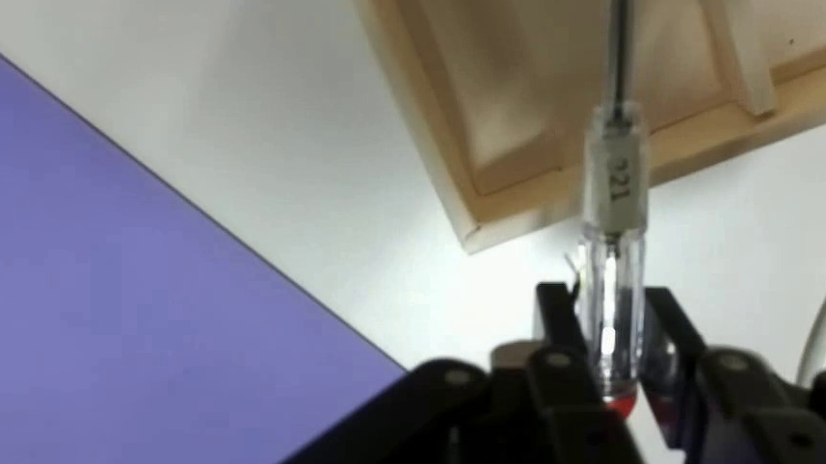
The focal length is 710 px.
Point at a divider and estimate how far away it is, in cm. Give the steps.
Pixel: (731, 30)
Edges: (704, 15), (751, 1)
Size in pixels = √((751 − 704)² + (15 − 1)²) = 49 px
Physical size ≈ 1.3 cm
Depth = focal length × physical size / size in pixels = 710 × 1.3 / 49 = 18.8 cm
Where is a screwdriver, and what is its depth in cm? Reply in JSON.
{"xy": [617, 178], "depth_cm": 15.8}
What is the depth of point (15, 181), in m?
0.22
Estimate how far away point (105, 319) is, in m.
0.24
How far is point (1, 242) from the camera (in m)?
0.23
